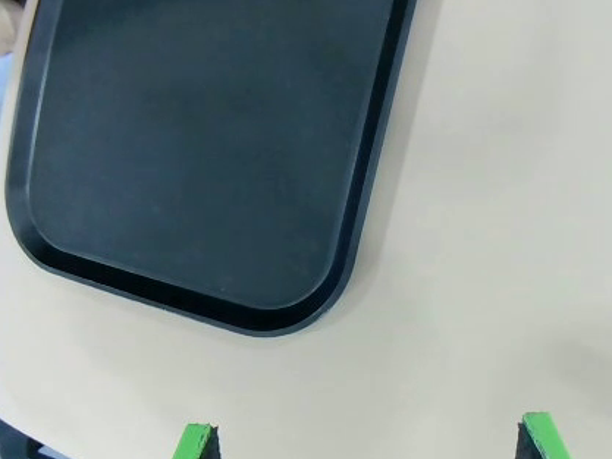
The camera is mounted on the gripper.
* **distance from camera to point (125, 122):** 34cm.
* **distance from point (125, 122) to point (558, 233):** 28cm.
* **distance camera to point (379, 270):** 30cm.
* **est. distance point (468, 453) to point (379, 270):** 13cm.
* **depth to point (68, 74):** 34cm.
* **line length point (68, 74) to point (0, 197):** 11cm.
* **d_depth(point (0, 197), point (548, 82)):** 10cm.
